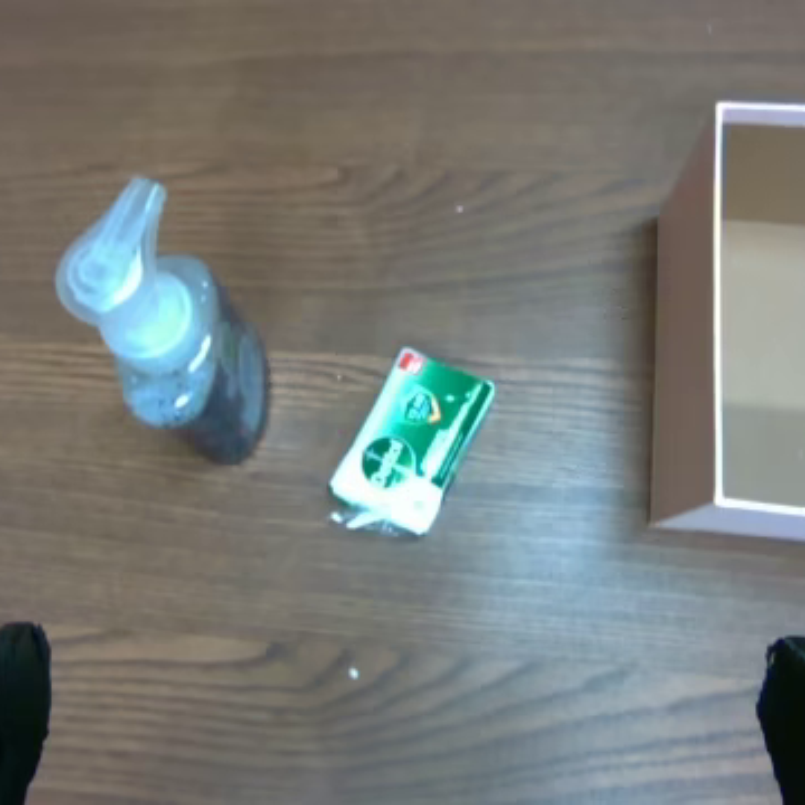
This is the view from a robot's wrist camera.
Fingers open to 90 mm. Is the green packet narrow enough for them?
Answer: yes
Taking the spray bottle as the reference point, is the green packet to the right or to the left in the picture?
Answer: right
